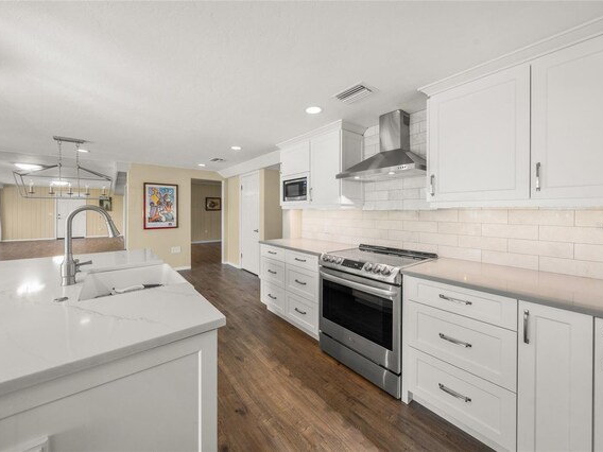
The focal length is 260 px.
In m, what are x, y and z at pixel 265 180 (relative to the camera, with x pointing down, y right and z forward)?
(-0.86, -0.70, 5.04)

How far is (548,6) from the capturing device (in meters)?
1.26

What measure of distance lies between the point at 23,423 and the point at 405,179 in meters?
2.75

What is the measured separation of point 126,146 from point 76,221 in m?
9.27

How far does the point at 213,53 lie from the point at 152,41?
0.33 metres

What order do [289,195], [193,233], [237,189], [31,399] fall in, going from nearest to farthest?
[31,399]
[289,195]
[237,189]
[193,233]

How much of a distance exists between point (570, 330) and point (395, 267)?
88 centimetres

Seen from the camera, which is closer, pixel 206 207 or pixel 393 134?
pixel 393 134

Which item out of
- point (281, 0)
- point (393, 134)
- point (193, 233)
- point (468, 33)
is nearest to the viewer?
point (281, 0)

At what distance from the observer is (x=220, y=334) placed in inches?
109

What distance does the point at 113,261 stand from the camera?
2023mm

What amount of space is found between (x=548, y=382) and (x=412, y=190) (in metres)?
1.64

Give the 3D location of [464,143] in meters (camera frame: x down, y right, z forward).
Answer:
(-0.57, 1.12, 1.87)

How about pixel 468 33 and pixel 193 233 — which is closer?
pixel 468 33

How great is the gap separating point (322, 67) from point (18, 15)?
160cm

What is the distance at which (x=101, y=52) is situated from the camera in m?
1.56

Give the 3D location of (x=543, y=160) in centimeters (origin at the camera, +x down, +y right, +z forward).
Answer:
(-38, 139, 157)

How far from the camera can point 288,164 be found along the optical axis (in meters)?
3.50

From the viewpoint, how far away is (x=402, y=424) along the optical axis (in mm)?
1680

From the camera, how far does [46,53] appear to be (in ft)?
5.09

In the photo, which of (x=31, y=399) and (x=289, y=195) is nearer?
(x=31, y=399)

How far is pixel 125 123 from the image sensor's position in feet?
9.24

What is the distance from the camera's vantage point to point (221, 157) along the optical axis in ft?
15.2
